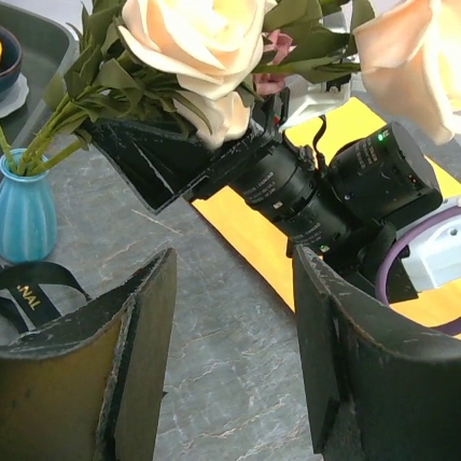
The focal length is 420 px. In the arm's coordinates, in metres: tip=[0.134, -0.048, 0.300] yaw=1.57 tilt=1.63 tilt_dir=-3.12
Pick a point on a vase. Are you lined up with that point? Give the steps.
Vase: pixel (23, 219)
Going straight down, the gripper lands at: (122, 453)
Error right in the image ~ -0.127 m
Error up in the image ~ 0.157 m
Image right, in the arm's axes = (cos(yaw), sin(yaw)) = (cos(1.57), sin(1.57)) = (0.001, 1.000)
Image up, in the arm's axes = (-sin(yaw), cos(yaw)) = (-1.000, 0.001)
Move = error right * image right + error up * image up = -0.127 * (0.001, 1.000) + 0.157 * (-1.000, 0.001) = (-0.157, -0.127) m
Goal = tip + move = (0.134, -0.048) + (-0.157, -0.127) = (-0.023, -0.175) m
Length of the move = sqrt((-0.157)**2 + (-0.127)**2) = 0.202 m
Lined up (within 0.02 m)? 0.202 >= 0.02, so no
